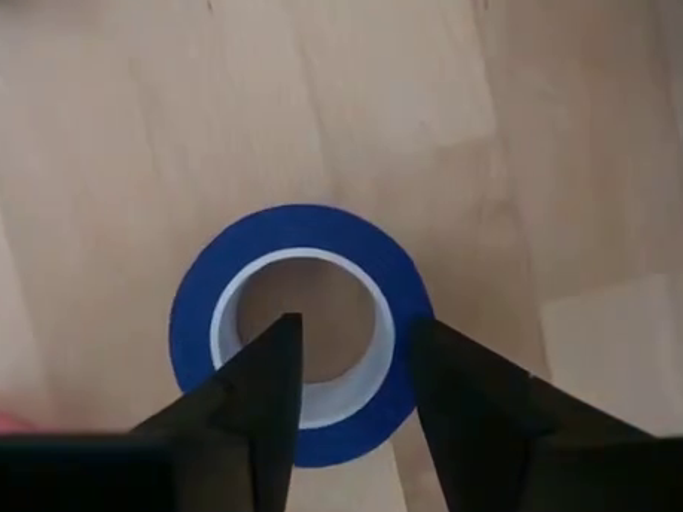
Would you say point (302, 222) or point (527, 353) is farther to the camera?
point (527, 353)

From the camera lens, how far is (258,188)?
12.8 centimetres

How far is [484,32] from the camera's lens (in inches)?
4.98

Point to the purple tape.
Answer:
[301, 335]

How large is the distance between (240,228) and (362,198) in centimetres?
3.9

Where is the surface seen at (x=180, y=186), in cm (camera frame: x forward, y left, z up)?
(12.8, 4.3, 1.9)

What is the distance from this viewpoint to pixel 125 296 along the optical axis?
13.0cm

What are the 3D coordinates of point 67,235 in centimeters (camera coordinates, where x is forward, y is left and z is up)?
(12.8, 7.5, 0.5)

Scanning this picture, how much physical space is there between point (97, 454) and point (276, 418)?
0.131 ft

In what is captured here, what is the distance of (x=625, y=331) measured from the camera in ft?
0.441

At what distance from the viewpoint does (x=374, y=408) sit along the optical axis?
0.105 metres

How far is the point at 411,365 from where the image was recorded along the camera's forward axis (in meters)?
0.107

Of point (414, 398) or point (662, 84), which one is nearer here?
point (414, 398)

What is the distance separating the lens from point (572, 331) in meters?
0.134

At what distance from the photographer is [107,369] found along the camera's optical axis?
0.131 meters

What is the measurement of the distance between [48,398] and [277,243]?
8.6 cm

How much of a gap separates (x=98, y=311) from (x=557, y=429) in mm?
116
